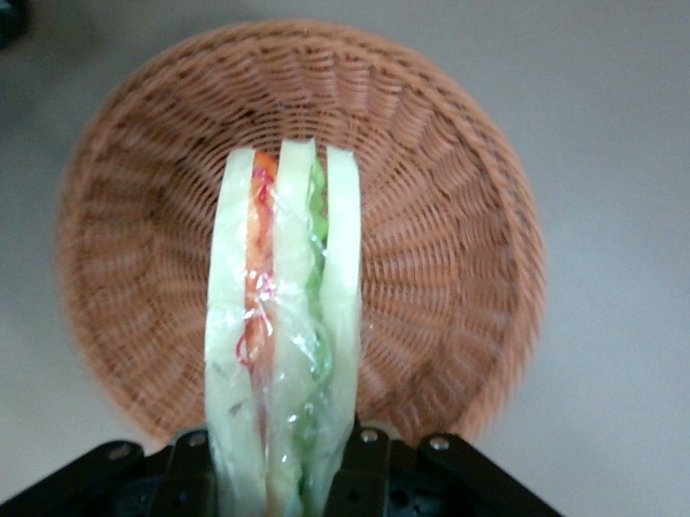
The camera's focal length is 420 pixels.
Locate the sandwich with one point. (Use missing if it's out of view.) <284, 322>
quick q: pixel <592, 181> under 0.19 m from the cam? No
Point to the basket, then give the depth in meters. (Use missing if it's out of view.) <454, 214>, 0.266 m
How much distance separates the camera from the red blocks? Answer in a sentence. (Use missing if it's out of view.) missing
